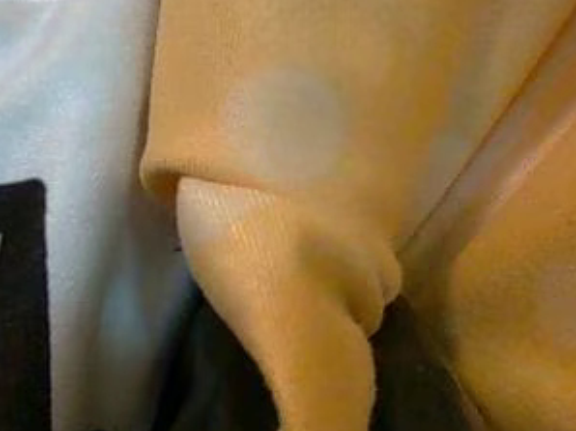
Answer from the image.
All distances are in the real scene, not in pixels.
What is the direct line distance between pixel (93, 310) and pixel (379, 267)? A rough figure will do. 3 cm.
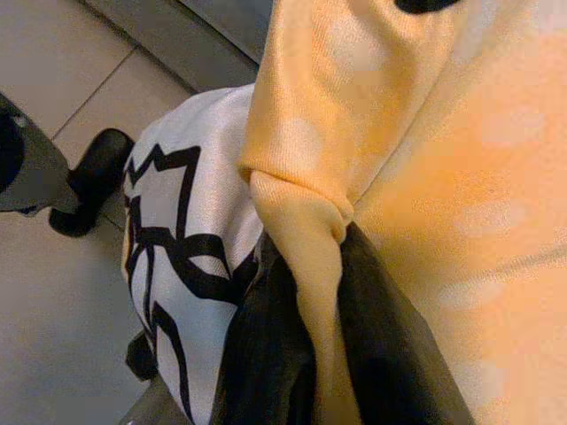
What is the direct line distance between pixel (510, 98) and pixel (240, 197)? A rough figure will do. 7 cm.
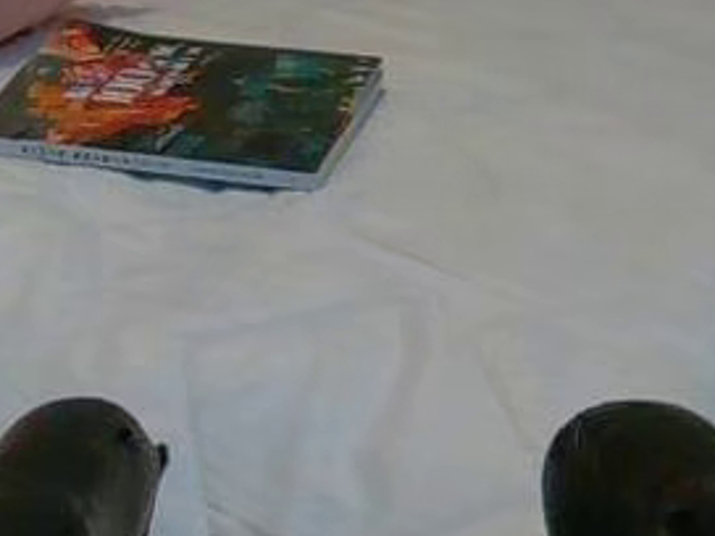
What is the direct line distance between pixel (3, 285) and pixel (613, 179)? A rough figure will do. 29 cm.
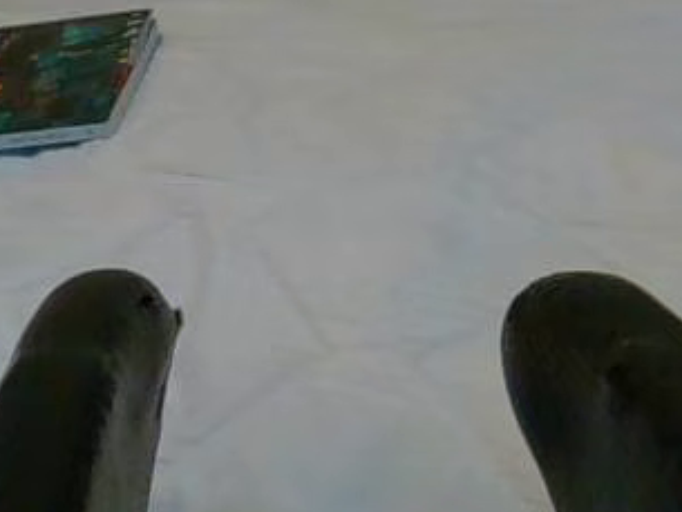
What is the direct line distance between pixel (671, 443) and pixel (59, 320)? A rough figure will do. 5 cm.
